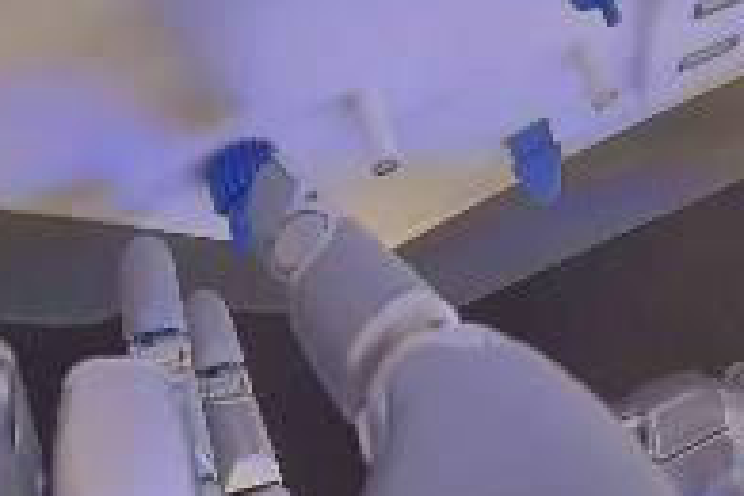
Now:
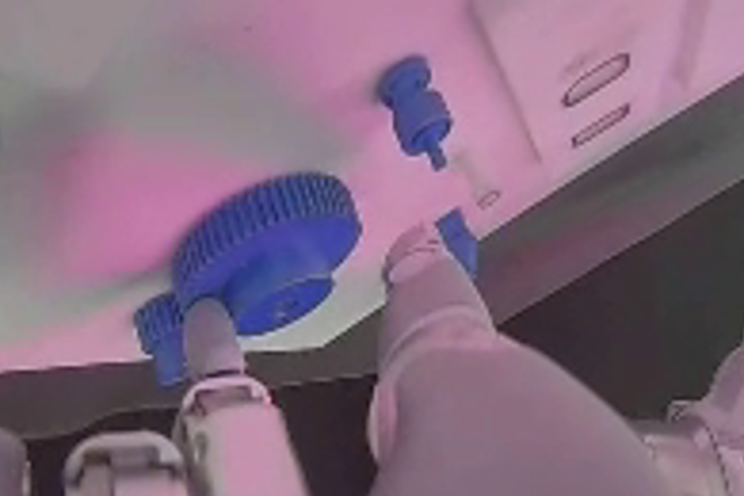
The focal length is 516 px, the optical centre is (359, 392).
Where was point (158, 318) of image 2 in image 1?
[232, 173]
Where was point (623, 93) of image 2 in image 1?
[739, 22]
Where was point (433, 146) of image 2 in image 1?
[606, 0]
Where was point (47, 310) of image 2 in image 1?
[116, 127]
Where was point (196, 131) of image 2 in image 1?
out of view
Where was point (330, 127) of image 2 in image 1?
out of view
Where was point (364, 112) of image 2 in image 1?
out of view
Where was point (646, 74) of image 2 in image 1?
out of view
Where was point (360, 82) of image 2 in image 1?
out of view
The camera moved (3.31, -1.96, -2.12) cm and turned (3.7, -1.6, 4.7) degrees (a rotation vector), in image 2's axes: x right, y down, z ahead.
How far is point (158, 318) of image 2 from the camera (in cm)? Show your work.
Same point in image 1: (232, 173)
Lens distortion: too large to triangulate
Estimated depth ≈ 16.0 cm
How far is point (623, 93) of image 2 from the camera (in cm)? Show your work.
Same point in image 1: (739, 22)
Lens distortion: too large to triangulate
Estimated depth ≈ 15.3 cm
